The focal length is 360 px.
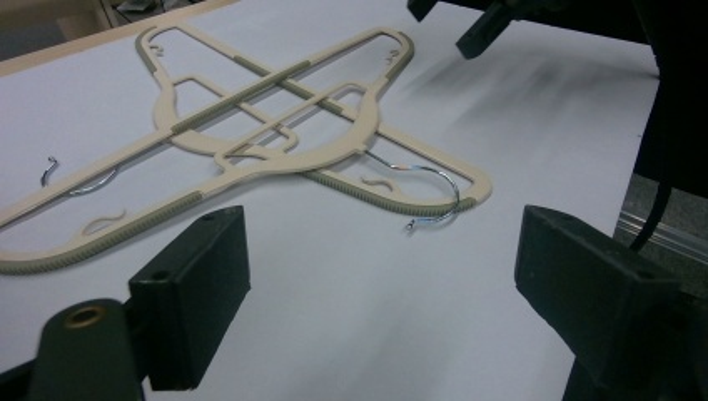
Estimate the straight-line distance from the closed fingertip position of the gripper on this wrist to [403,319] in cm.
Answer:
8.6

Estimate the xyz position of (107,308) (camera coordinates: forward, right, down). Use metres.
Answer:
(0.064, -0.044, 0.019)

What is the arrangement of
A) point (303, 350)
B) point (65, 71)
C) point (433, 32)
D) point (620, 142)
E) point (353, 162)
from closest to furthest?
point (303, 350)
point (353, 162)
point (620, 142)
point (65, 71)
point (433, 32)

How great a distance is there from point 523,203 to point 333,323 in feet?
0.49

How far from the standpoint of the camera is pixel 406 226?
0.729 feet

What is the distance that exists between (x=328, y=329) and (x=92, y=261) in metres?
0.14

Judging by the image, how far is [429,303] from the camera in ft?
0.61

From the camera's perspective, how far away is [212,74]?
1.143ft

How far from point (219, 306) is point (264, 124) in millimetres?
230

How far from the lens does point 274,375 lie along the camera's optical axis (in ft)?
0.52

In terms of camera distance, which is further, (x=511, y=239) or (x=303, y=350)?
(x=511, y=239)

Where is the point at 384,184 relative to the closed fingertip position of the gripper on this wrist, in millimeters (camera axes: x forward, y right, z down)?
(135, 11, -18)

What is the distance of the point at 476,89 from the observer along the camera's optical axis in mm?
346

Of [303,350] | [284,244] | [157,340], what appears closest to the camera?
[157,340]

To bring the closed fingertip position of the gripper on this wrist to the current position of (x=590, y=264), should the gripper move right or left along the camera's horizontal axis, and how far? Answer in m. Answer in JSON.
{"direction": "right", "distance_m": 0.039}

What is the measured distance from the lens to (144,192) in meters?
0.23

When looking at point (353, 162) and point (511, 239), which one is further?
point (353, 162)

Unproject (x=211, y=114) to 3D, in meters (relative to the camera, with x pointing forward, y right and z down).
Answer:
(0.298, -0.118, -0.071)

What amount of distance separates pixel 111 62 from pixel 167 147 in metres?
0.17

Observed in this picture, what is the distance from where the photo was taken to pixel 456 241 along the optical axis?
0.708 ft

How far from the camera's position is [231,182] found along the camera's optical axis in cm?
24.0

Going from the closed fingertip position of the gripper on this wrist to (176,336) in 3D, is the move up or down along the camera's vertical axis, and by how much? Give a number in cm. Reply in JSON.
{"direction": "down", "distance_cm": 1.8}

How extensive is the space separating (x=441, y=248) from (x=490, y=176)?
0.08 m

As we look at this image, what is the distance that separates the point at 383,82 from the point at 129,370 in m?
0.33

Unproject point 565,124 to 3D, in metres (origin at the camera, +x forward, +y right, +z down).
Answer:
(0.310, 0.182, -0.066)

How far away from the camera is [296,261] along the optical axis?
0.662 feet

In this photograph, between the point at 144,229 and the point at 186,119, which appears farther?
the point at 186,119
